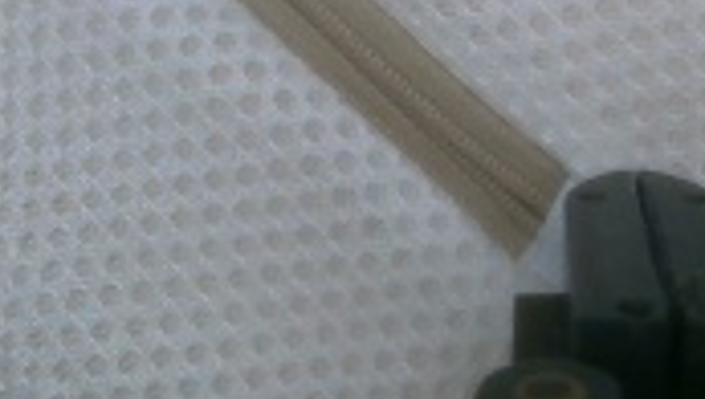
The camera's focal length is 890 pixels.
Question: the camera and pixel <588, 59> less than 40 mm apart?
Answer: no

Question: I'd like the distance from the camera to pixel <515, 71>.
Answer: 97 mm from the camera.

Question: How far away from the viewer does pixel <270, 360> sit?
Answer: Depth: 99 mm.

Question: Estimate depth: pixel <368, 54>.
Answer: I'd estimate 103 mm.

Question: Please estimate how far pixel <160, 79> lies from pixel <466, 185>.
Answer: Just about 36 mm.

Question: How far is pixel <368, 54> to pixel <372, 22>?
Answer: The distance is about 4 mm.

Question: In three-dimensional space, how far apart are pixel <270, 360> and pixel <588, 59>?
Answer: Looks like 47 mm.

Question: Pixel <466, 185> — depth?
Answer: Roughly 97 mm.

